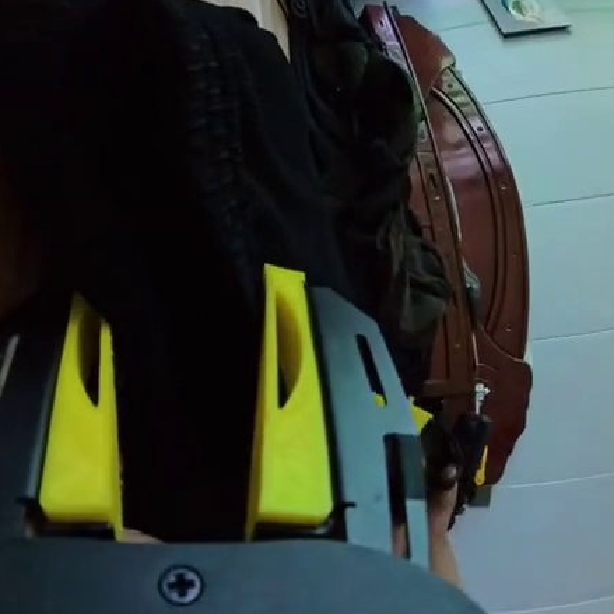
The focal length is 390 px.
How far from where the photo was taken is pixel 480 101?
2.28 meters

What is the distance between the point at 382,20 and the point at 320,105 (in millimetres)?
2254

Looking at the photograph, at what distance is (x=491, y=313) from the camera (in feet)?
6.41

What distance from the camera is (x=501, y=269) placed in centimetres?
198.5

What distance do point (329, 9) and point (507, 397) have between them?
179.3cm

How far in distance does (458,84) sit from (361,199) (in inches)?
80.41

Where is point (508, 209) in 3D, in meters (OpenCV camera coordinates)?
(1.129, -0.499, 2.034)

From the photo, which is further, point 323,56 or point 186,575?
point 323,56

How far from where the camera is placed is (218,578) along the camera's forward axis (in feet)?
0.16

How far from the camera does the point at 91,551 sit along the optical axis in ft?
0.15

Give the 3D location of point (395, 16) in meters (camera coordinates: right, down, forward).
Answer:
(0.800, -2.084, 2.457)

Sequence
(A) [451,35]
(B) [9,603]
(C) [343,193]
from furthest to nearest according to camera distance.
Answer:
(A) [451,35]
(C) [343,193]
(B) [9,603]

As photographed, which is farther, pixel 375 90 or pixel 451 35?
pixel 451 35

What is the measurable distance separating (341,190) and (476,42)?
2488mm

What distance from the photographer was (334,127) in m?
0.88

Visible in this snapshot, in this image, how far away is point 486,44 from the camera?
232.4 centimetres

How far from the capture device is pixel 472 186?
2.10m

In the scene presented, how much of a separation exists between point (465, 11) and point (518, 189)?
5.075 feet

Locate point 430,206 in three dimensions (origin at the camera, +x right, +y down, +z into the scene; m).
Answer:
(0.639, -0.489, 1.950)

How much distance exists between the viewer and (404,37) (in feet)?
7.85

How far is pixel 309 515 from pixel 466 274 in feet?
6.64

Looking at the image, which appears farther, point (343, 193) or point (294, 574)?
point (343, 193)

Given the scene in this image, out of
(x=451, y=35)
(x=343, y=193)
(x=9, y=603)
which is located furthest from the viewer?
(x=451, y=35)
